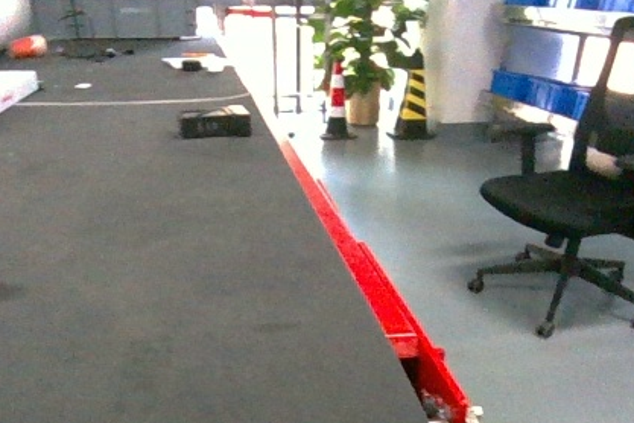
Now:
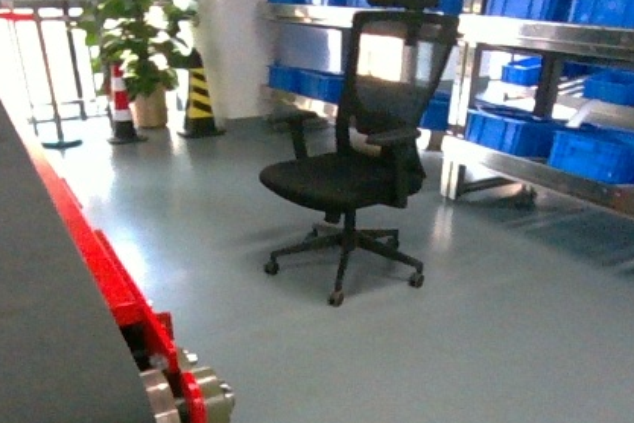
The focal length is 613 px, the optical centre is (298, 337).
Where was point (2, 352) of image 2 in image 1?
[282, 370]
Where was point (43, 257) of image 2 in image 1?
[309, 266]
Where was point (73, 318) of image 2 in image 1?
[350, 343]
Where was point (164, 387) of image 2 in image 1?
out of view
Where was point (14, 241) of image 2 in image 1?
[279, 244]
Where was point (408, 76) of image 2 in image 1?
out of view
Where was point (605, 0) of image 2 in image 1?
out of view
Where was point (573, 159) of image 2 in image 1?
out of view
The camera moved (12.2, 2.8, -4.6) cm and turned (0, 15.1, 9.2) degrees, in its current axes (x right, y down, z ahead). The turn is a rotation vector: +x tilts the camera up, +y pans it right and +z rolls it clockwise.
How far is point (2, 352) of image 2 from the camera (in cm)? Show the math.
In image 1: (282, 370)
Lens distortion: small
Corrected for the turn = (282, 370) rotated by (0, -15.1, -9.2) degrees = (122, 387)
Parallax in x = 122 - 2 = 120 px
Pixels from centre = 122 - 298 = -176 px
Depth = (focal length · move right - pixels from centre · move ahead) / parallax = (613 · 12.2 - (-176) · (-4.6)) / 120 = (7478.6 - 809.6) / 120 = 6669 / 120 = 55.6 cm
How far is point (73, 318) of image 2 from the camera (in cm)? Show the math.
In image 1: (350, 343)
Lens distortion: small
Corrected for the turn = (350, 343) rotated by (0, -15.1, -9.2) degrees = (188, 348)
Parallax in x = 188 - 73 = 115 px
Pixels from centre = 188 - 298 = -110 px
Depth = (focal length · move right - pixels from centre · move ahead) / parallax = (613 · 12.2 - (-110) · (-4.6)) / 115 = (7478.6 - 506) / 115 = 6972.6 / 115 = 60.6 cm
